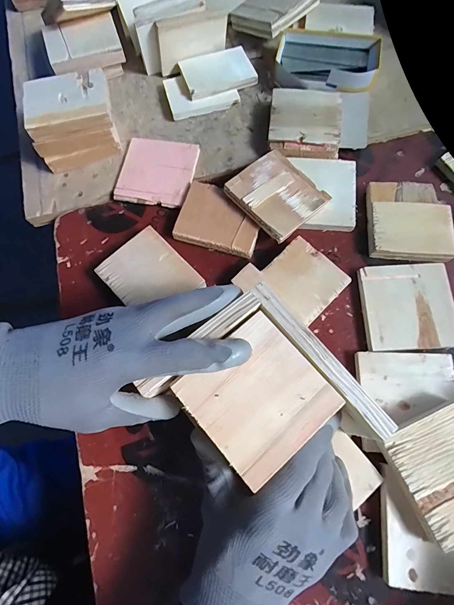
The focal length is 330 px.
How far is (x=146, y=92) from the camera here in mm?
445

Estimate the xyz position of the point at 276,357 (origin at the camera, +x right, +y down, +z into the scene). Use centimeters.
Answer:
(3.7, 4.1, 24.5)

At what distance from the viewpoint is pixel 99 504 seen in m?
0.295

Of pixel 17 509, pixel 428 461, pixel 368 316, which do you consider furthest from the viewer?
pixel 17 509

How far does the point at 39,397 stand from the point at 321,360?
0.195 m

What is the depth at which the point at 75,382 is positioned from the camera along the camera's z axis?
0.696ft

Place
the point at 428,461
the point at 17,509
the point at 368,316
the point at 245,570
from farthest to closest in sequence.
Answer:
the point at 17,509 → the point at 368,316 → the point at 428,461 → the point at 245,570

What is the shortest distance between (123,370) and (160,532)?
175mm

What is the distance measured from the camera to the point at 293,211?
35.2 cm

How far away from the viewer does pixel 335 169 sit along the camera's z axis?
386 mm

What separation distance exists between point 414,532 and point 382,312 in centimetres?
19.3

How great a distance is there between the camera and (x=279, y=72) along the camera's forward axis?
17.06 inches

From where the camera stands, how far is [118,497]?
0.297 m

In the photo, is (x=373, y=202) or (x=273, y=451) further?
(x=373, y=202)

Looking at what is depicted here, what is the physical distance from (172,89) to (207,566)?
51.2 centimetres

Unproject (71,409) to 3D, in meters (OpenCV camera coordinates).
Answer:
(-0.104, 0.072, 0.219)

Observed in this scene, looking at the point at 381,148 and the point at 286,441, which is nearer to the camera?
the point at 286,441

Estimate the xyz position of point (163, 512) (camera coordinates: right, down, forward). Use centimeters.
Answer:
(-5.7, 18.8, 29.2)

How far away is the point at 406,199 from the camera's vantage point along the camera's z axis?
1.192ft

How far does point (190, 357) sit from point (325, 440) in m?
0.118

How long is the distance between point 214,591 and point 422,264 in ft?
1.138

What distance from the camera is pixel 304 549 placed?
0.727 feet

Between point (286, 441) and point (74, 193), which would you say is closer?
point (286, 441)
